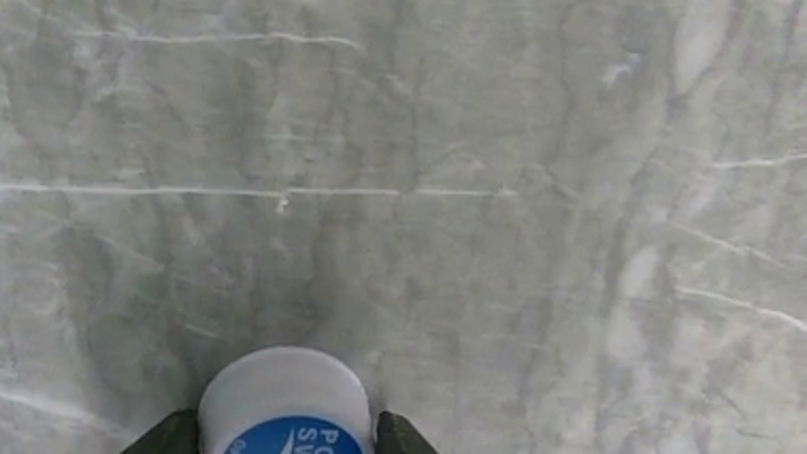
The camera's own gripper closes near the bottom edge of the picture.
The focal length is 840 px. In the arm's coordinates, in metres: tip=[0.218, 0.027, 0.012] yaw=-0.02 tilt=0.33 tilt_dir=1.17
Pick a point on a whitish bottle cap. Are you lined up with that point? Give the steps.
Whitish bottle cap: at (286, 420)
Where the gripper would land: (283, 433)
Offset right in the image: about 0.000 m
Offset up in the image: about 0.011 m
Image right, in the arm's axes = (cos(yaw), sin(yaw)) = (cos(-0.02), sin(-0.02)) = (1.000, -0.020)
Image up, in the arm's axes = (-sin(yaw), cos(yaw)) = (0.020, 1.000)
Move = offset right * image right + offset up * image up = 0.000 * (1.000, -0.020) + 0.011 * (0.020, 1.000) = (0.000, 0.011) m
Goal = tip + move = (0.218, 0.027) + (0.000, 0.011) = (0.218, 0.038) m
Length of the move = sqrt(0.000^2 + 0.011^2) = 0.011 m
Lined up (within 0.02 m)? 0.011 < 0.02, so yes
